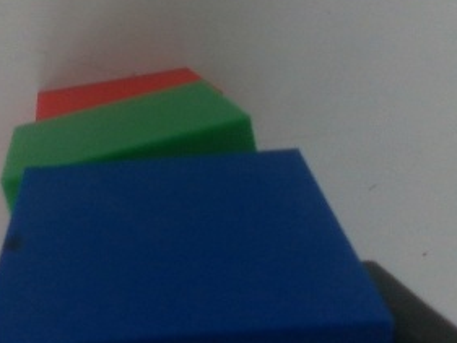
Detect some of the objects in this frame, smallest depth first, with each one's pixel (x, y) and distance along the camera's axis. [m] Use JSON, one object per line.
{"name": "green block", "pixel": [189, 119], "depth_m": 0.165}
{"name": "red block", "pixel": [62, 101], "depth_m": 0.217}

